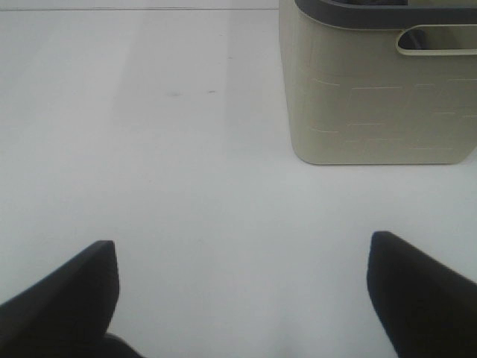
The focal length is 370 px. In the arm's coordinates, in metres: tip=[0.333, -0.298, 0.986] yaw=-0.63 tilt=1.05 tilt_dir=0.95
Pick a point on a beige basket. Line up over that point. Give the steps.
Beige basket: at (373, 98)
Going straight down, the gripper lands: below the image
Offset right in the image ≈ 0.130 m
Offset up in the image ≈ 0.220 m
Image right, in the arm's axes = (cos(yaw), sin(yaw)) = (cos(-0.63), sin(-0.63)) = (0.808, -0.589)
Image up, in the arm's axes = (-sin(yaw), cos(yaw)) = (0.589, 0.808)
Move = offset right × image right + offset up × image up = 0.130 × (0.808, -0.589) + 0.220 × (0.589, 0.808) = (0.235, 0.101) m
Target = tip + move = (0.333, -0.298) + (0.235, 0.101) = (0.568, -0.197) m
Distance to move = √(0.235² + 0.101²) = 0.256 m
Lined up before moving (within 0.02 m)? 0.256 ≥ 0.02, so no
